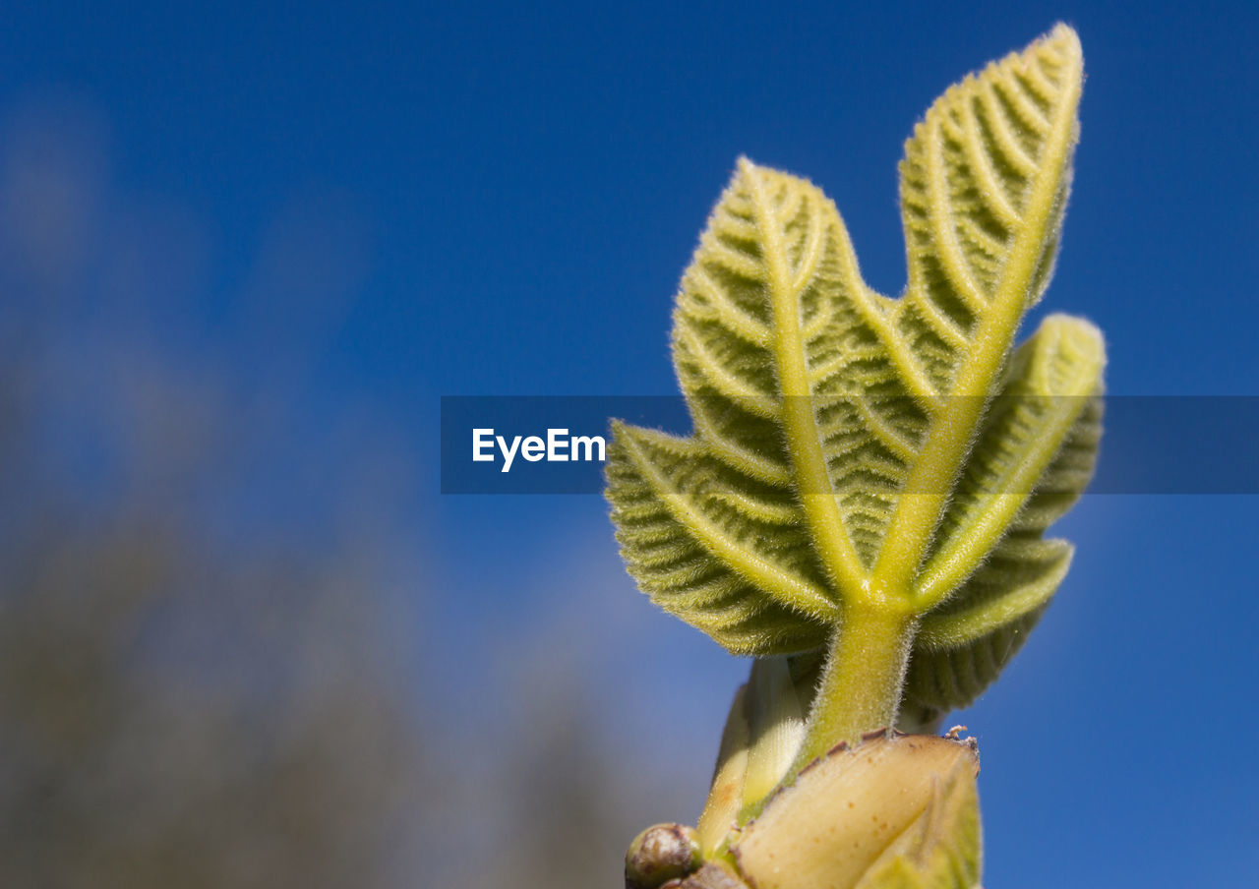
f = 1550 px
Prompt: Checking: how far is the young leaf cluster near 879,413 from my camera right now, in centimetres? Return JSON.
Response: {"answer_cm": 6.5}

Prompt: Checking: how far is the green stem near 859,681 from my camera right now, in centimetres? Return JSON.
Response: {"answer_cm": 6.0}

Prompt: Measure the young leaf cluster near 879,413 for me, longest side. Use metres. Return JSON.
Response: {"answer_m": 0.033}

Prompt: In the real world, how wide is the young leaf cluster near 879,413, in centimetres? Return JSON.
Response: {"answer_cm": 1.9}

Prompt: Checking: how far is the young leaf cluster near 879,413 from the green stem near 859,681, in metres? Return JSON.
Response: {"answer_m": 0.012}

